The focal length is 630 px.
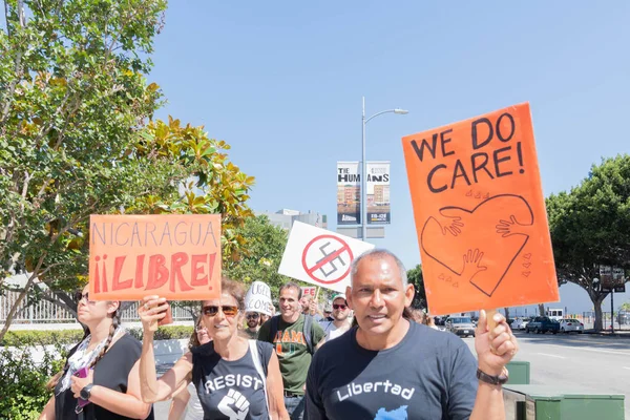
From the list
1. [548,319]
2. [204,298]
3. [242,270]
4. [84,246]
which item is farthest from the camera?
[548,319]

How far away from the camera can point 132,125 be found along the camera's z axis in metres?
7.59

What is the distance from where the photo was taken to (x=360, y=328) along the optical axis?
2502 mm

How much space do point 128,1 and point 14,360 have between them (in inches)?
170

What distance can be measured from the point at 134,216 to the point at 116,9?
3696mm

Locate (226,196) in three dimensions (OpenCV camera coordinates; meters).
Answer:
(-1.29, -0.19, 9.15)

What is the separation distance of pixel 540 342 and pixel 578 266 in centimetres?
1337

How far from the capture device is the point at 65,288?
324 inches

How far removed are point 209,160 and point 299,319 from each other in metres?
3.76

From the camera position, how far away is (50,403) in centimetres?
357

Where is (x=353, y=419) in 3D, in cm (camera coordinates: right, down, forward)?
(14, 78, 236)

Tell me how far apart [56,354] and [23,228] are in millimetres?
4914

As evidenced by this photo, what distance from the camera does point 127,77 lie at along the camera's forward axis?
6430 millimetres

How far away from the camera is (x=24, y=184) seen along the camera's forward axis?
616 cm

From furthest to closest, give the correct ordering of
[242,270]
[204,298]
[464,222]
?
[242,270]
[204,298]
[464,222]

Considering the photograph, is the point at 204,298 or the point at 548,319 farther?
the point at 548,319

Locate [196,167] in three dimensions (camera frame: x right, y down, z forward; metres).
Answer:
(-1.57, -0.56, 8.34)

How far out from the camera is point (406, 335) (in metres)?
2.46

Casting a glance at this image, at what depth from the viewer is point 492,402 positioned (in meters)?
2.07

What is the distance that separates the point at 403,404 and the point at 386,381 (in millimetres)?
103

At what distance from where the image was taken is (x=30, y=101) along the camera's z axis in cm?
586

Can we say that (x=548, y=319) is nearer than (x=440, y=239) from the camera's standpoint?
No

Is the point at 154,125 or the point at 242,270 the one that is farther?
the point at 242,270
